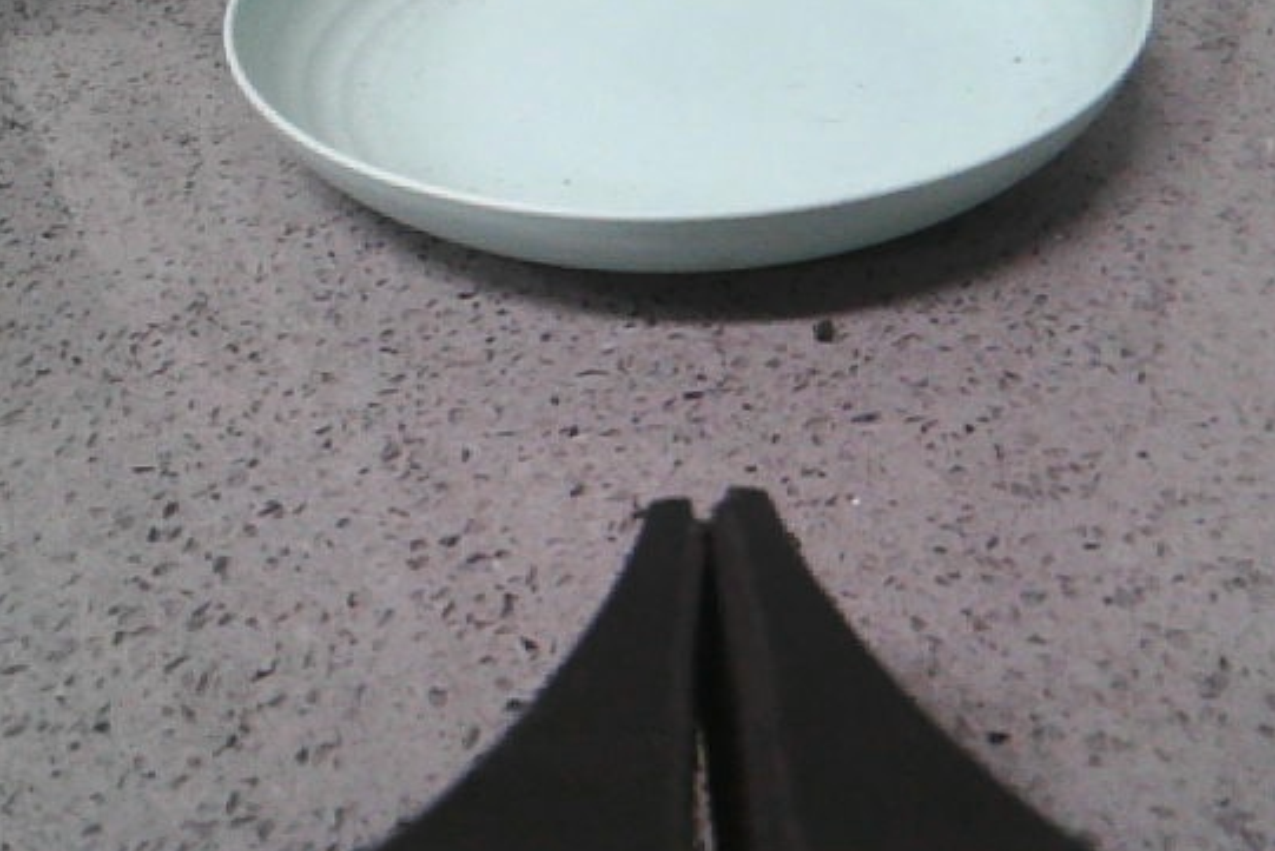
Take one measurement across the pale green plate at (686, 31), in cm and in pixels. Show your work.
Physical size ~ 18.1 cm
Edges: (225, 47), (1144, 47)
Size in pixels = 1144 - 225 = 919 px
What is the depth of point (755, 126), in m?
0.250
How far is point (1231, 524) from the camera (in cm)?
16.7
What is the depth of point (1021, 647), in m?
0.152
